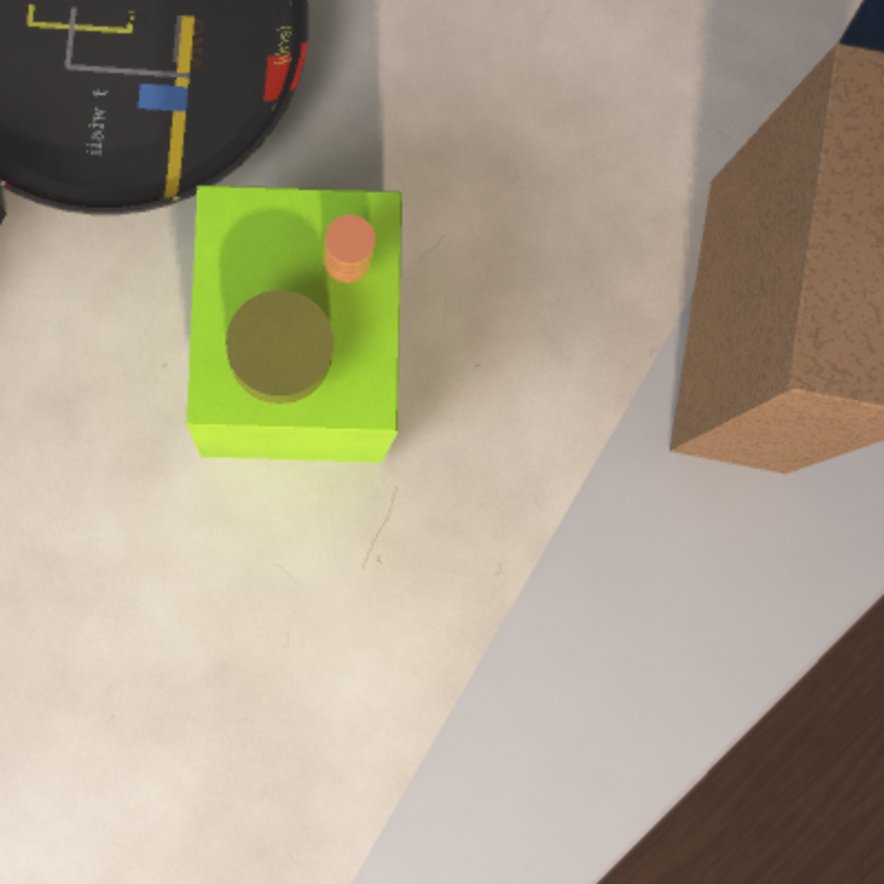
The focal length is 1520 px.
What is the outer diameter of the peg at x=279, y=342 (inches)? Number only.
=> 1.2
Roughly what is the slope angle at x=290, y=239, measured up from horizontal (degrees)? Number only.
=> 0
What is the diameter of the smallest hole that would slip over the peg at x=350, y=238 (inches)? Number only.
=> 0.5
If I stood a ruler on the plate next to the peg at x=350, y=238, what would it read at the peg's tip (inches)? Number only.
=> 0.9
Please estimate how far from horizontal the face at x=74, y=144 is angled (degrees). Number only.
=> 0
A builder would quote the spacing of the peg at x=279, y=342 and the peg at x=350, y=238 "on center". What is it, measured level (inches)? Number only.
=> 1.3
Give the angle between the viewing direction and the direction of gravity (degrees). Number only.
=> 9
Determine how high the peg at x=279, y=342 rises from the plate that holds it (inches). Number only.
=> 0.5
